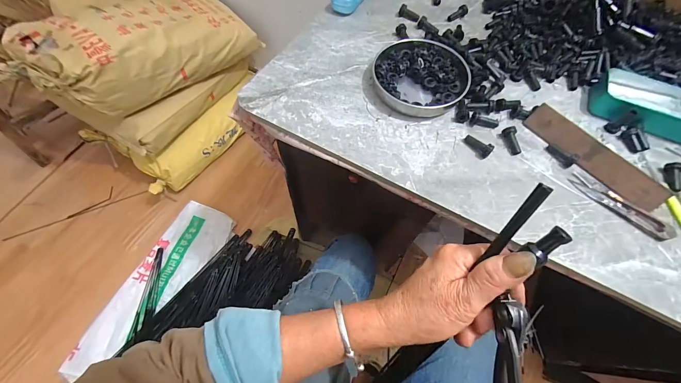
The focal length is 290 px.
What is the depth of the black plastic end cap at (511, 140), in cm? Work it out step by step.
Edges: (506, 127), (514, 155)
Physical size across the view ≈ 4.0 cm
Size in the image = √((514 - 506)² + (155 - 127)²) = 29 px
Distance from the camera = focal length · physical size / size in the image = 290 · 4.0 / 29 = 40.0 cm
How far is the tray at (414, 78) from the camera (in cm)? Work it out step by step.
Edges: (371, 78), (471, 78)
Physical size across the view ≈ 15.0 cm
Size in the image = 471 - 371 = 100 px
Distance from the camera = focal length · physical size / size in the image = 290 · 15.0 / 100 = 43.5 cm
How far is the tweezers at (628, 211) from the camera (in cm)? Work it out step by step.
Edges: (567, 178), (673, 238)
Physical size across the view ≈ 15.0 cm
Size in the image = √((673 - 567)² + (238 - 178)²) = 122 px
Distance from the camera = focal length · physical size / size in the image = 290 · 15.0 / 122 = 35.7 cm
